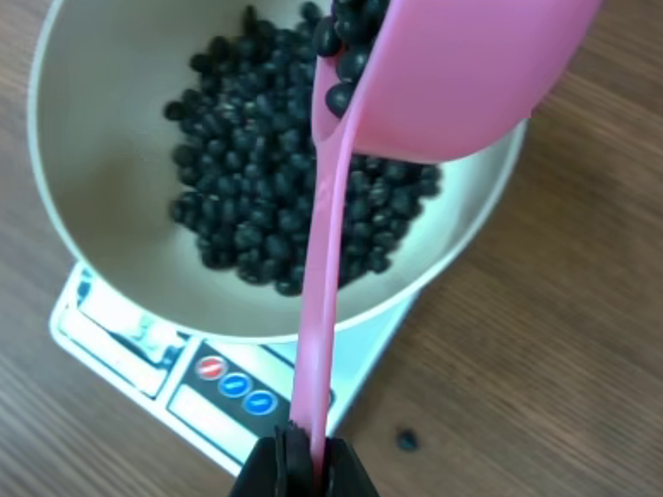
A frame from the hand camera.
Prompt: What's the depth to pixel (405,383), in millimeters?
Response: The depth is 261 mm.

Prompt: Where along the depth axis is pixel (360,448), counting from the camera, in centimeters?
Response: The depth is 26.2 cm.

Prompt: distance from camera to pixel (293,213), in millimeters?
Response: Roughly 220 mm from the viewpoint.

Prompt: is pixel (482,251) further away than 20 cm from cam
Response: yep

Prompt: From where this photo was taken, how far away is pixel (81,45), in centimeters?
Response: The depth is 20.6 cm.

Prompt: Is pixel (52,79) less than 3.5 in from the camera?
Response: nope

